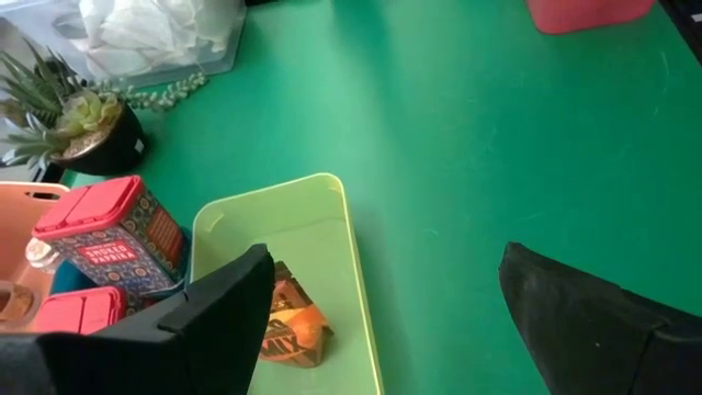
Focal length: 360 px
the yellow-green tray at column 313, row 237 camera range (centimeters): 33.5
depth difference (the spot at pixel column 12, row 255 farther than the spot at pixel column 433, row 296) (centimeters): 9.2
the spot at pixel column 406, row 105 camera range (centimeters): 39.1
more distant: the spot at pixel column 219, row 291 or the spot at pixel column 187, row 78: spot at pixel column 187, row 78
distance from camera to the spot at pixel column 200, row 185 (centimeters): 39.7
